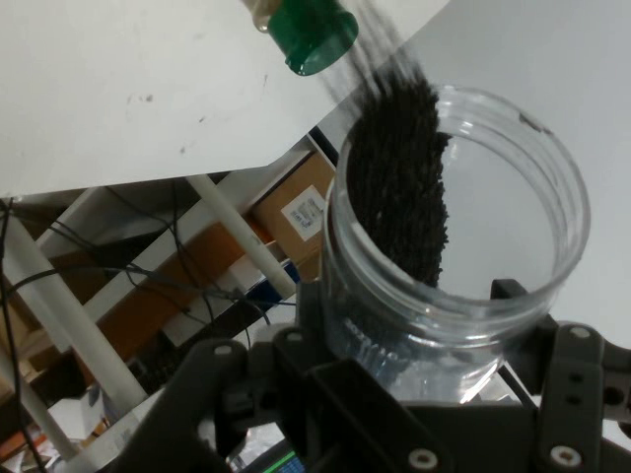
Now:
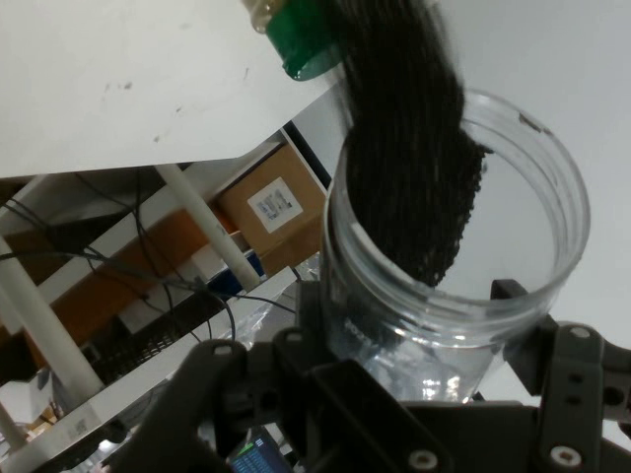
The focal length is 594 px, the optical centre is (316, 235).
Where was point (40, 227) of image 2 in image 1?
[86, 247]
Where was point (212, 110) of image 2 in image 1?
[235, 119]
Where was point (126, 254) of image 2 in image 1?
[166, 269]
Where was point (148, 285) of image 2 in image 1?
[189, 298]
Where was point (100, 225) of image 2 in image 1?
[141, 242]
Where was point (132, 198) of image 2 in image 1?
[170, 215]
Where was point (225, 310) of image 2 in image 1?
[262, 318]
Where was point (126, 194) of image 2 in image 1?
[164, 212]
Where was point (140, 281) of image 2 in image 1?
[181, 295]
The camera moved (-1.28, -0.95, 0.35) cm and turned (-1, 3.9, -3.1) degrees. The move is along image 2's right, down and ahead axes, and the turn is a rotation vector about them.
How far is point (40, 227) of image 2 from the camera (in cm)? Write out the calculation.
Same point in image 1: (86, 247)
Lens distortion: small
With the camera's turn undone = (86, 247) rotated by (1, -3.9, 3.1) degrees = (38, 223)
Disparity in y = 223 − 227 = -4 px, too small to triangulate
Estimated depth ≈ 159.4 cm
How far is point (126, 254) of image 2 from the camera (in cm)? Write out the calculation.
Same point in image 1: (166, 269)
Lens distortion: small
With the camera's turn undone = (166, 269) rotated by (1, -3.9, 3.1) degrees = (121, 250)
Disparity in x = 121 − 126 = -5 px, too small to triangulate
Estimated depth ≈ 133.5 cm
